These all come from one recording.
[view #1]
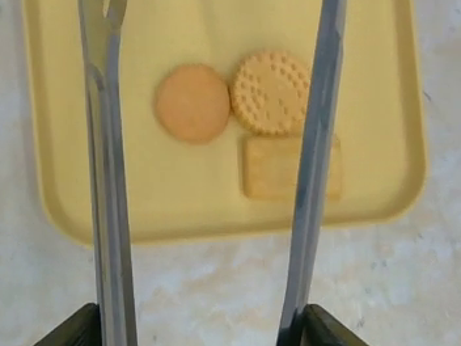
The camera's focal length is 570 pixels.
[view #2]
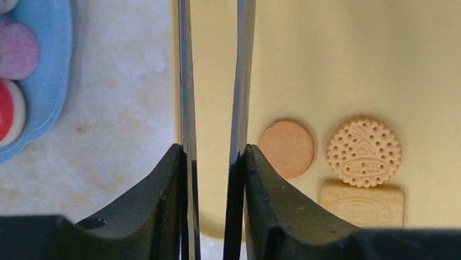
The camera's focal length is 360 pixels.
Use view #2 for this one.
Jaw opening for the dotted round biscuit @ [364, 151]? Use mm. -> 48
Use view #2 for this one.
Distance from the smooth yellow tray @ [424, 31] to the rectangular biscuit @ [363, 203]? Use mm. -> 123
